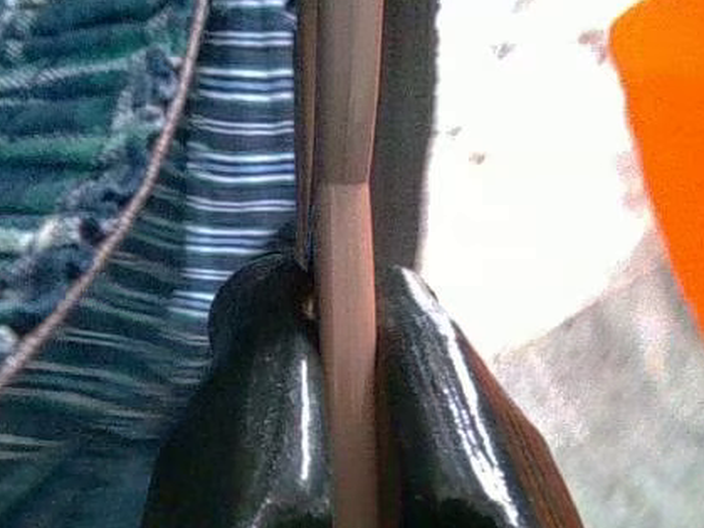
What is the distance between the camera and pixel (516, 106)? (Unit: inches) The camera is 36.2 in from pixel (516, 106).
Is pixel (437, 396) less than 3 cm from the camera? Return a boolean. False
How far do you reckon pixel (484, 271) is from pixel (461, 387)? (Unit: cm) I'd say 78.9 cm.
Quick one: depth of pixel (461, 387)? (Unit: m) 0.064 m.
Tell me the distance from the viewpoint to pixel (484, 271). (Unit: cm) Close to 83.8 cm.
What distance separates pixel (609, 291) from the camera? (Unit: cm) 84.9 cm.
